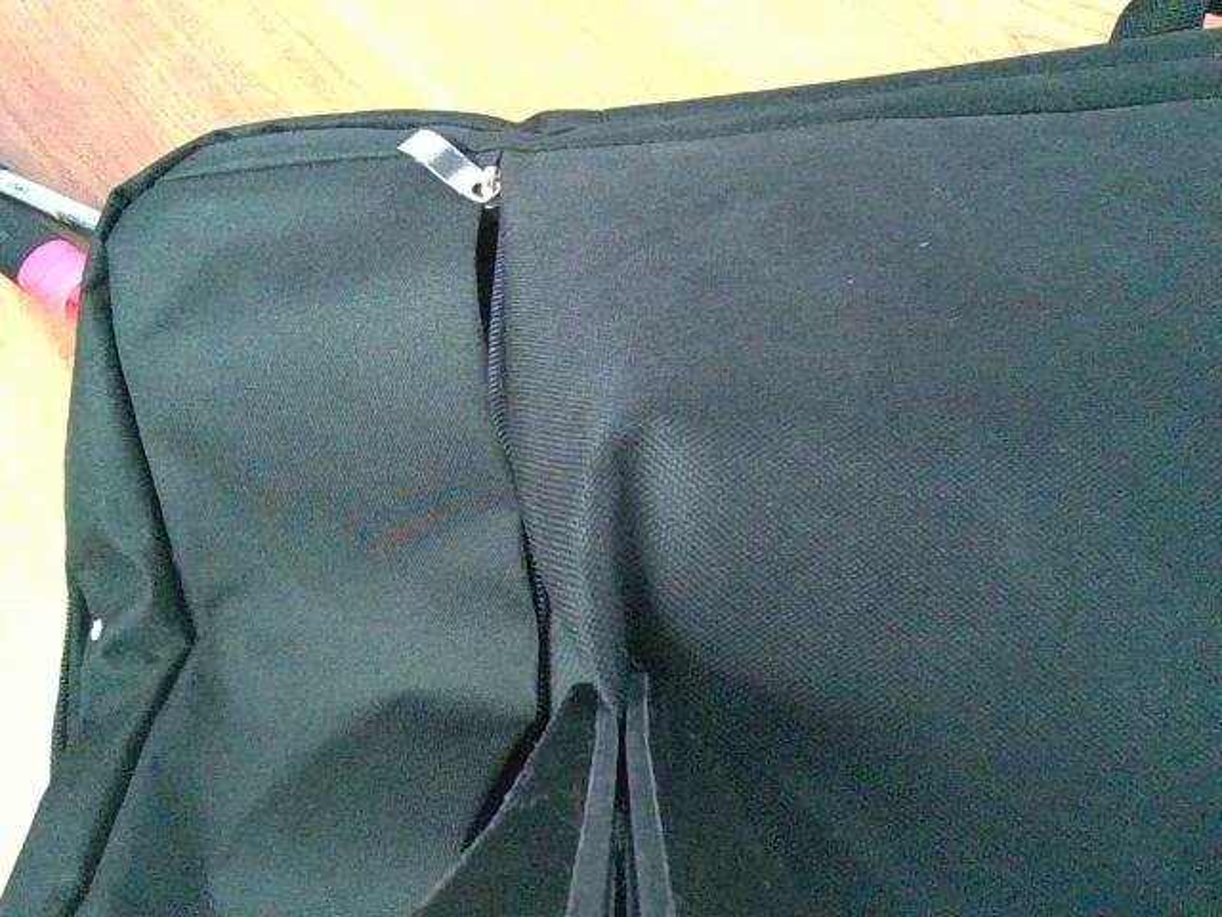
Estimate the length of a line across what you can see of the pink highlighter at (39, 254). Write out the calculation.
True size ≈ 2.5 cm
Edges: (18, 285), (53, 235)
Size in pixels = √((53 - 18)² + (285 - 235)²) = 61 px
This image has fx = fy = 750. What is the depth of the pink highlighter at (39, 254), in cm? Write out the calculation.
Depth = focal length × true size / size in pixels = 750 × 2.5 / 61 = 30.7 cm
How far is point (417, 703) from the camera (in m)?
0.175
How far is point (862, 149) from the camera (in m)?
0.148
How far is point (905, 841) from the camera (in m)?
0.110
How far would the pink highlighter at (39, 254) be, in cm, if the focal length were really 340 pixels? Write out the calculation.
Depth = focal length × true size / size in pixels = 340 × 2.5 / 61 = 13.9 cm
